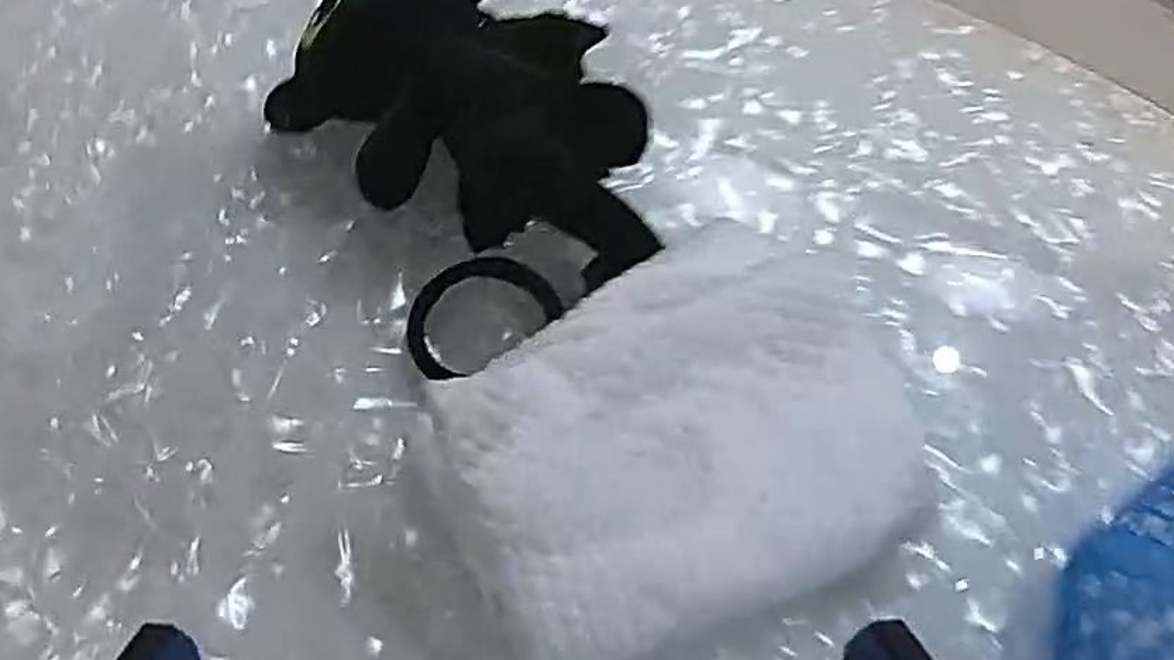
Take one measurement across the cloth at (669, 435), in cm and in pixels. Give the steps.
True size ≈ 8.9 cm
Edge pixels: (590, 297), (768, 608)
Apparent size = √((768 - 590)² + (608 - 297)²) = 358 px
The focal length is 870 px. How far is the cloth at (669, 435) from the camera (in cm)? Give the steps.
Depth = focal length × true size / apparent size = 870 × 8.9 / 358 = 21.6 cm
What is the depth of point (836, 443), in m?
0.21
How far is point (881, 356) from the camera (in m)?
0.21
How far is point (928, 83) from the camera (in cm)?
31.3
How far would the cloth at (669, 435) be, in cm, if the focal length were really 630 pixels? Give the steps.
Depth = focal length × true size / apparent size = 630 × 8.9 / 358 = 15.7 cm
